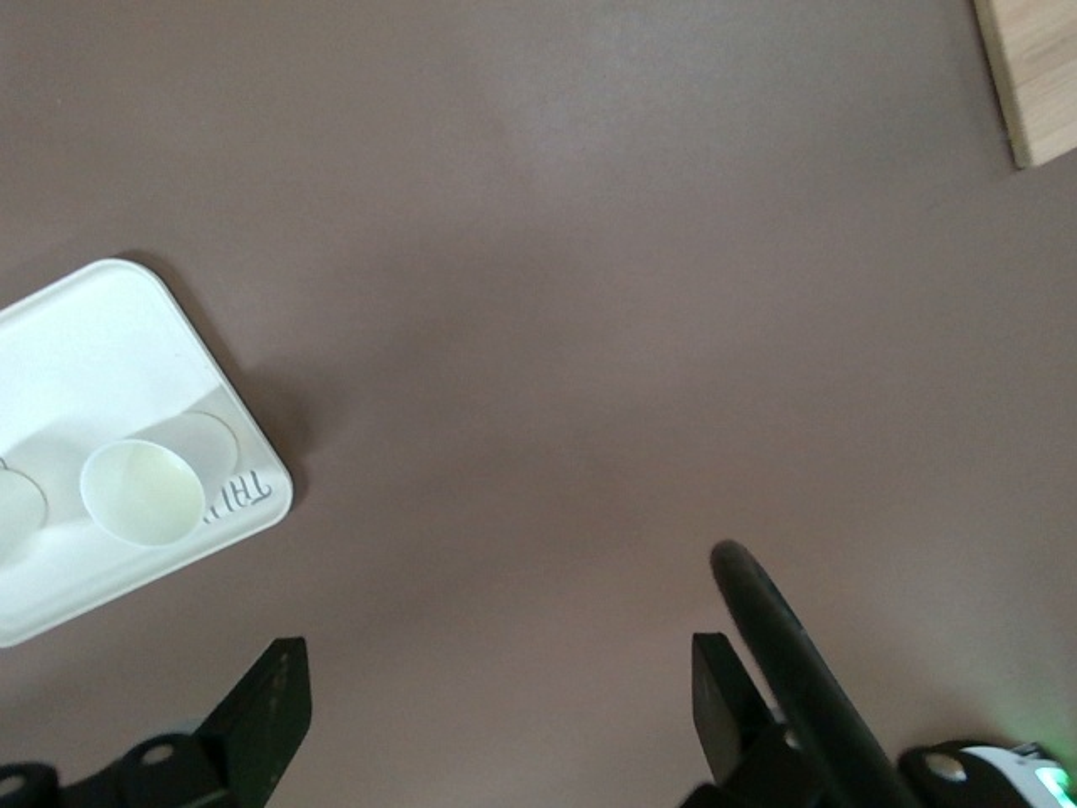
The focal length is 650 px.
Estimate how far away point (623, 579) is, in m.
0.540
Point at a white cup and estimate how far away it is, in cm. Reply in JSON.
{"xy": [152, 483], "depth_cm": 43.0}
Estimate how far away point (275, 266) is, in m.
0.448
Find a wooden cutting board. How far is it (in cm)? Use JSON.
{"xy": [1030, 34], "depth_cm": 40.8}
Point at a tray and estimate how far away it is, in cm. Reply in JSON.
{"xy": [103, 357], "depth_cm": 46.1}
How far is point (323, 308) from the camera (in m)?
0.458
